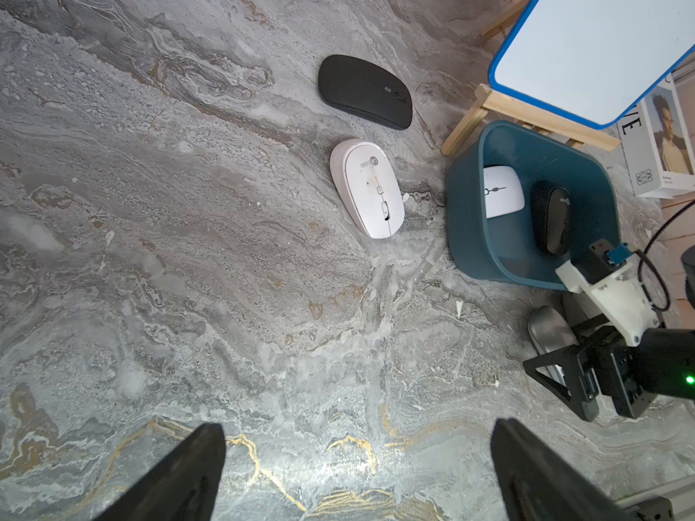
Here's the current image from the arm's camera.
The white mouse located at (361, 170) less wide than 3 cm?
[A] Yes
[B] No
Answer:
B
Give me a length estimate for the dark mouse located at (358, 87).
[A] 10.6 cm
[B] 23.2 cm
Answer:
A
